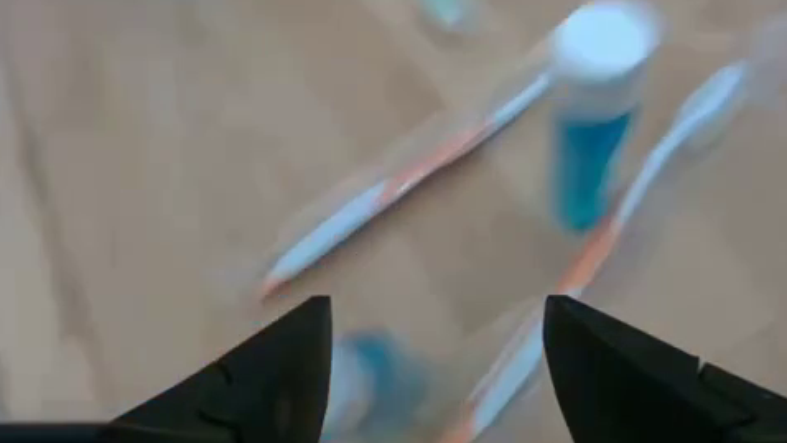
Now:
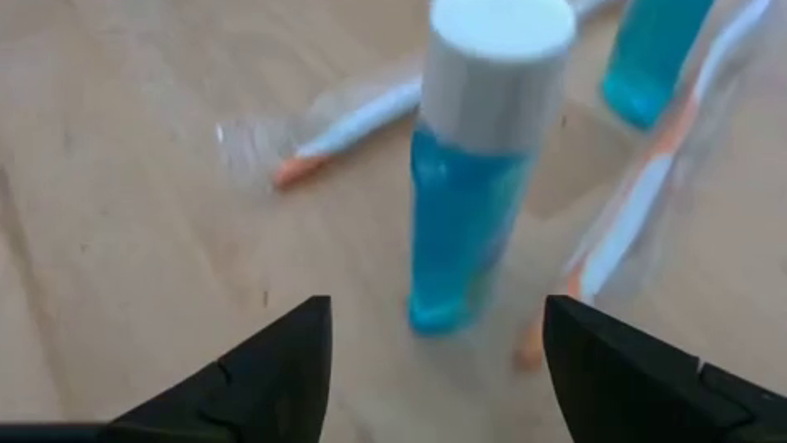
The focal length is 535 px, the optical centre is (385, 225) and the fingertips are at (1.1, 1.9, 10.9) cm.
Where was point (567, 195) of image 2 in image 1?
[490, 311]
